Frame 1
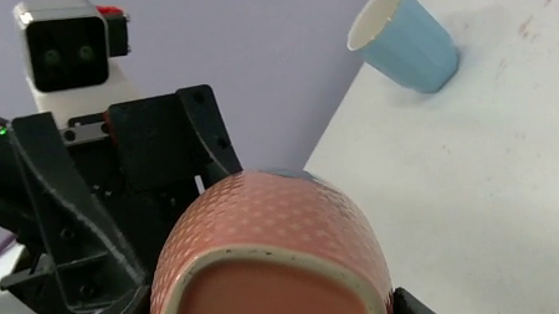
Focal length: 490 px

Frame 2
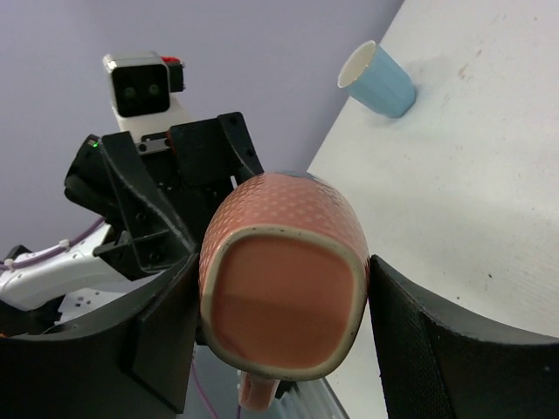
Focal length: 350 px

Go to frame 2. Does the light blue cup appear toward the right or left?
Right
